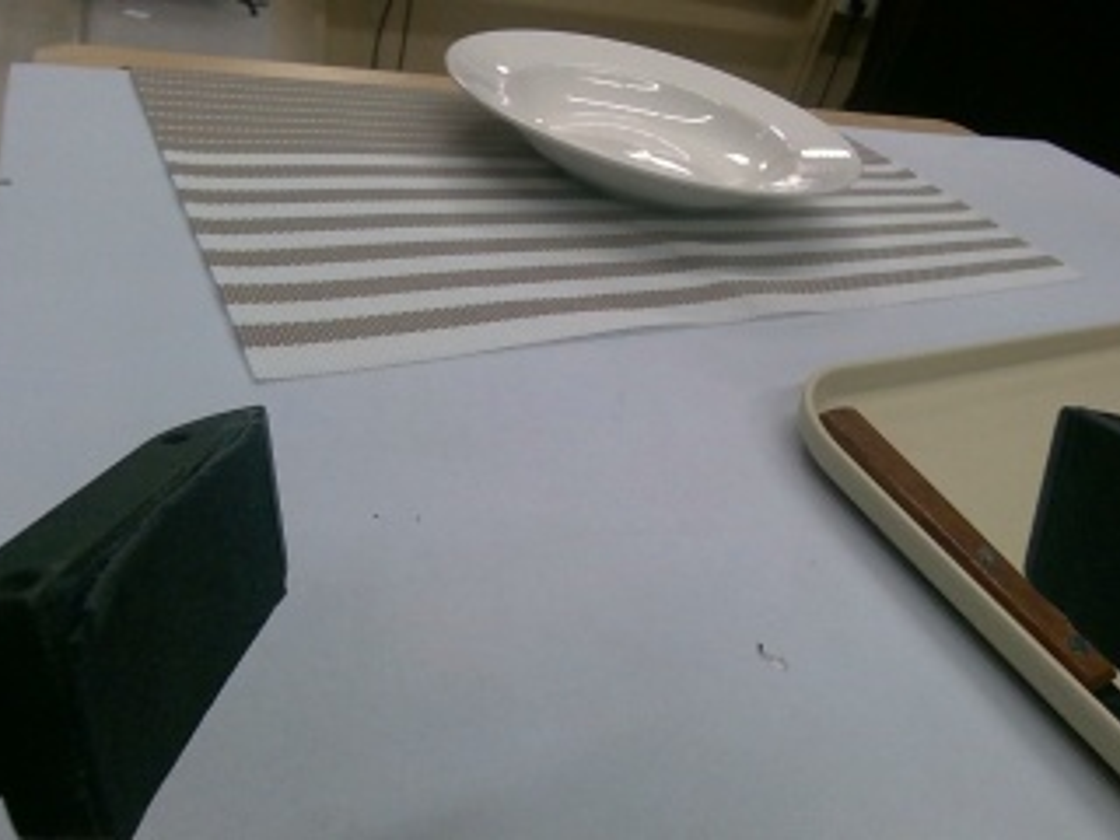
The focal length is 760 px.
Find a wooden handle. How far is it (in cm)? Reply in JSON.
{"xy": [866, 446], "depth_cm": 22.1}
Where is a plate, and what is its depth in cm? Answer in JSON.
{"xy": [670, 131], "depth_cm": 43.0}
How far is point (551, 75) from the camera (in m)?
0.422
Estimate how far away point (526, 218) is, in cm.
32.2
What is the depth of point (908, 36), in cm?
149.5
